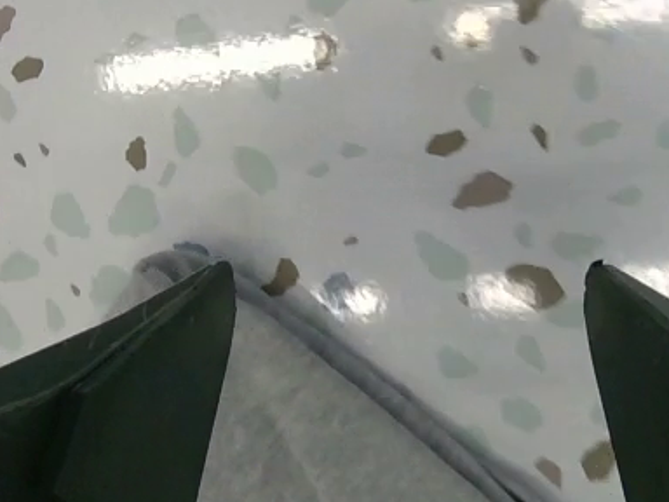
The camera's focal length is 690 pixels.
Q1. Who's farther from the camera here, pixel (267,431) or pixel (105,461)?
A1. Pixel (267,431).

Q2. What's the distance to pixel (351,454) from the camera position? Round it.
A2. 0.25 meters.

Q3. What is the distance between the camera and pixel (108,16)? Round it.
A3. 0.25 meters.

